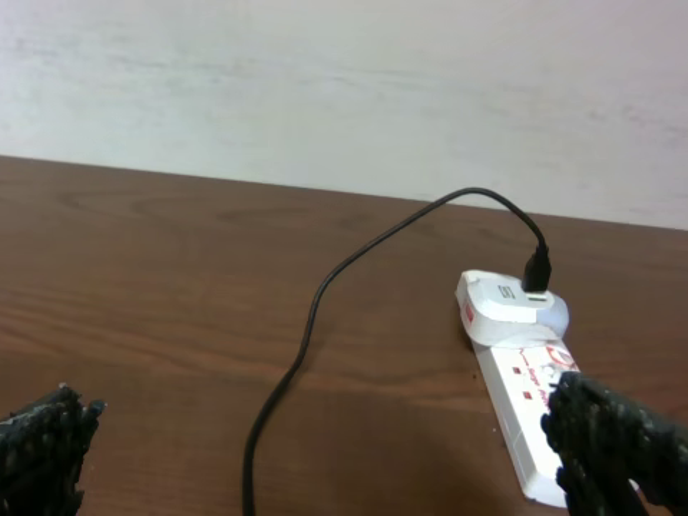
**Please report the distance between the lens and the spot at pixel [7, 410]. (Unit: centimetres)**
27.2 centimeters.

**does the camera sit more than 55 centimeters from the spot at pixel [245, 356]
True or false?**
False.

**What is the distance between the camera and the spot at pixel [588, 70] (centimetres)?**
54.5 centimeters.

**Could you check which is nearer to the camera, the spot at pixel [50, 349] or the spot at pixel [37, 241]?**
The spot at pixel [50, 349].

